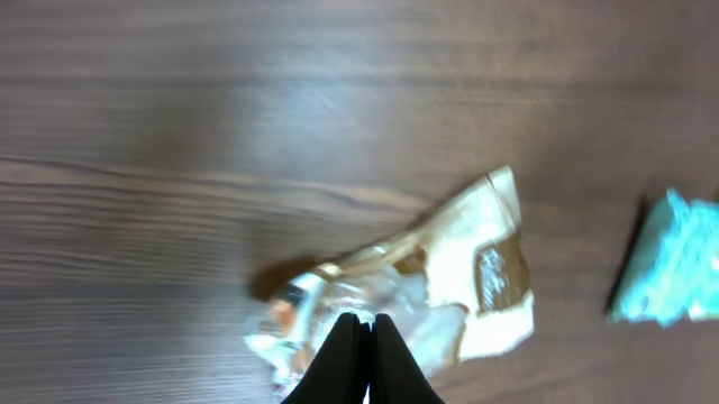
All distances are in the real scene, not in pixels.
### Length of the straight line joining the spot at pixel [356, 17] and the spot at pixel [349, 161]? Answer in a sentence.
The actual distance between the spot at pixel [356, 17] and the spot at pixel [349, 161] is close to 9.1 cm.

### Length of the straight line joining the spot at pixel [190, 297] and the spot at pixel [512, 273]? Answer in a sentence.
The actual distance between the spot at pixel [190, 297] and the spot at pixel [512, 273] is close to 23.5 cm.

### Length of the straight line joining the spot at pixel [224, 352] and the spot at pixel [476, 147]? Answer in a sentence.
The actual distance between the spot at pixel [224, 352] and the spot at pixel [476, 147] is close to 23.3 cm.

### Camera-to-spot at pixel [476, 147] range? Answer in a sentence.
The camera sees the spot at pixel [476, 147] at a depth of 27.4 cm.

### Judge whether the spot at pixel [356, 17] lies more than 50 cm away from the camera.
Nope

